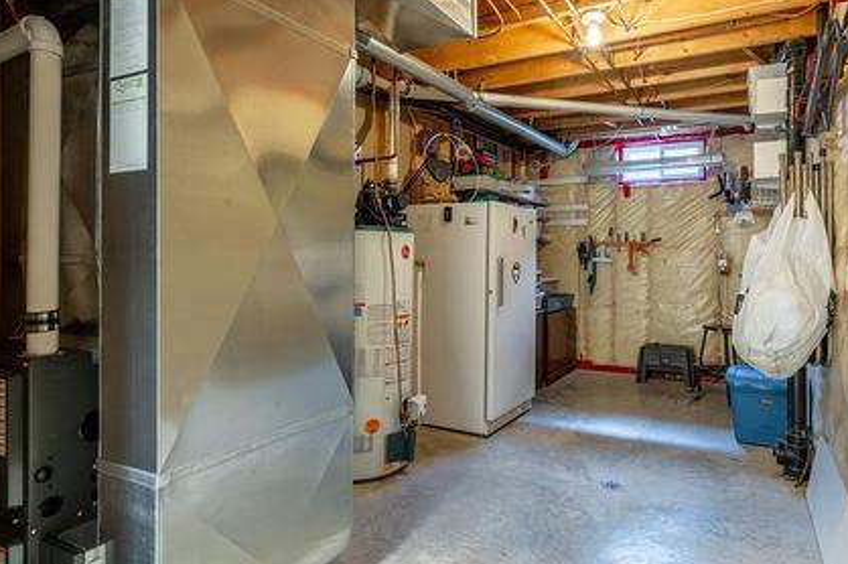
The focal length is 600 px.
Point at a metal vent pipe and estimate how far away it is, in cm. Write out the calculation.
Pixel: (461, 94)
Edges: (358, 37), (571, 153)
Apparent size = √((571 − 358)² + (153 − 37)²) = 243 px
Real size ≈ 124.2 cm
Distance = focal length × real size ÷ apparent size = 600 × 124.2 ÷ 243 = 306.7 cm
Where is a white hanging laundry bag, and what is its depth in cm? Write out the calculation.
Pixel: (784, 293)
Edges: (769, 374), (808, 193)
Apparent size = √((808 − 769)² + (374 − 193)²) = 185 px
Real size ≈ 71.3 cm
Distance = focal length × real size ÷ apparent size = 600 × 71.3 ÷ 185 = 231.2 cm
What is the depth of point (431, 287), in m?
3.628
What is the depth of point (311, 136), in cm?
185.7
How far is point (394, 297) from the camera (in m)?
2.927
